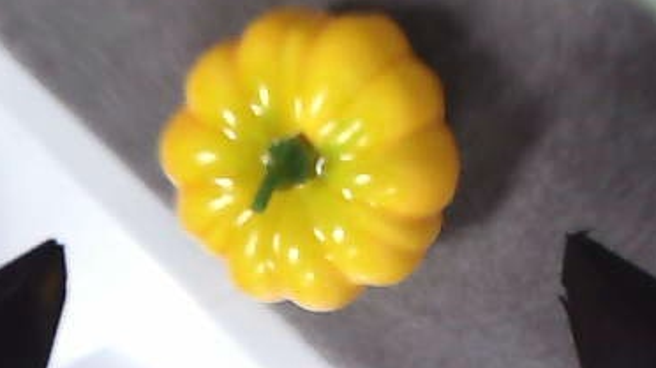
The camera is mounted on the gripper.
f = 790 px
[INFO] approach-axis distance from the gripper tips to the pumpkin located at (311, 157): 0.074 m
